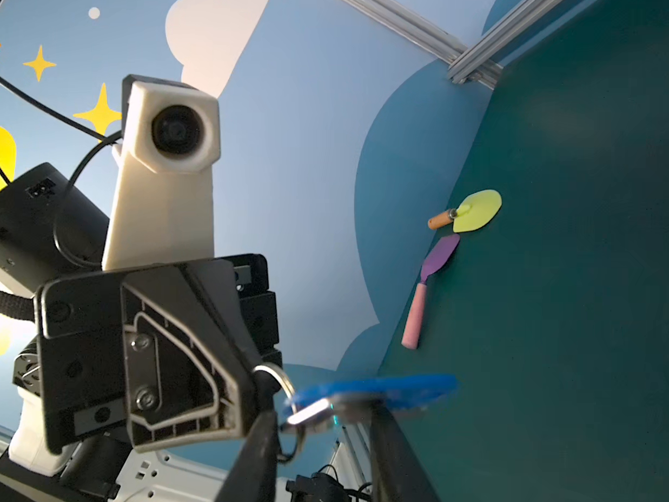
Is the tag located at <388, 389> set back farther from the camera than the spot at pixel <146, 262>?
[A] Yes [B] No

[B] No

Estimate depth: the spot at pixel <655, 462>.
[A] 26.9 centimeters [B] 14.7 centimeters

[A] 26.9 centimeters

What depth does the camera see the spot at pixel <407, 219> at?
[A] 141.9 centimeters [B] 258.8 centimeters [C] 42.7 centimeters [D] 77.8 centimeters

[D] 77.8 centimeters

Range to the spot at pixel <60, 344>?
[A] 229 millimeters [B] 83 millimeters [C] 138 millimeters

[C] 138 millimeters

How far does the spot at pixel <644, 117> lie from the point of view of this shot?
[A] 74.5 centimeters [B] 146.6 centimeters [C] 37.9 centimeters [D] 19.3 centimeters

[C] 37.9 centimeters

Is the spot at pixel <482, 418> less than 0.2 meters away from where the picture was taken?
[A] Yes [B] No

[B] No

